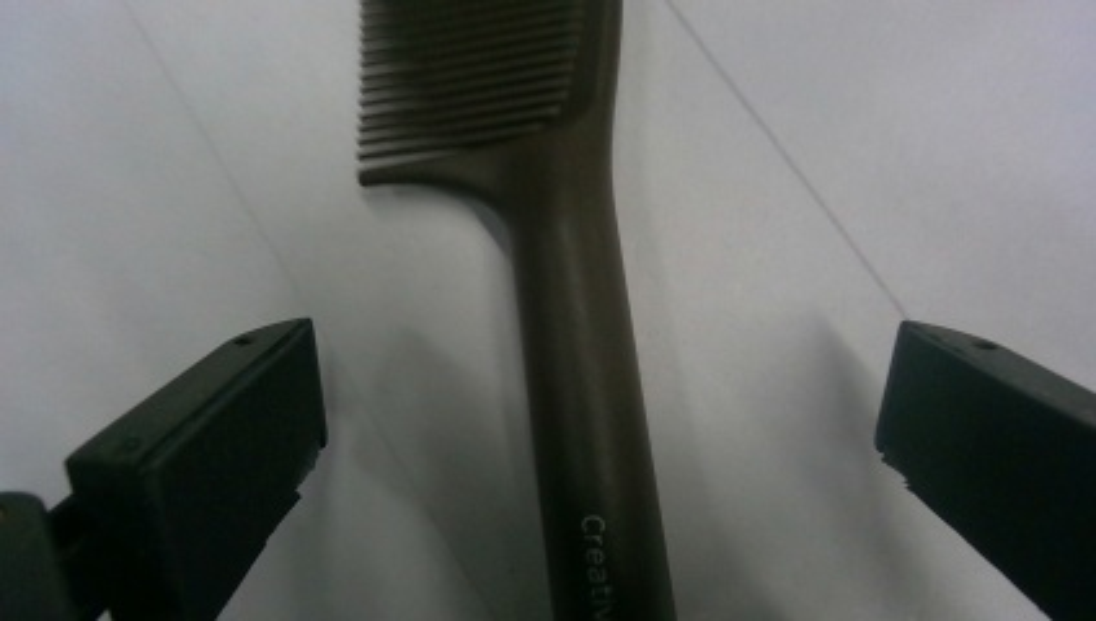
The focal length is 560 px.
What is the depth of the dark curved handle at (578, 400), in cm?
9.1
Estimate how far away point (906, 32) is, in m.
0.110
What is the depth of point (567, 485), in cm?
8.6
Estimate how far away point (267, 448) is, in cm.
7.1
